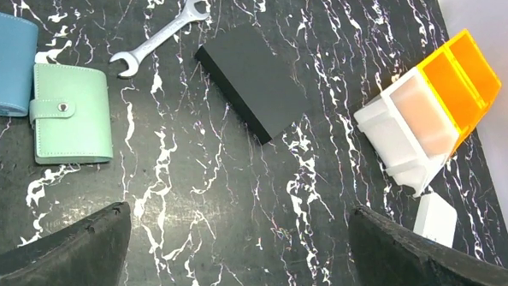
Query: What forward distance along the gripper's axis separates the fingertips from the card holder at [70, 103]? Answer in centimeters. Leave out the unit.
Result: 21.8
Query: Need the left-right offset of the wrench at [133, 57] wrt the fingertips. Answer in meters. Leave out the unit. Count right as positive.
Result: -0.136
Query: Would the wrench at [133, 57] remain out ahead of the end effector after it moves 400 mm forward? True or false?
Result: false
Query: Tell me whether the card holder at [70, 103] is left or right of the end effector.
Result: left
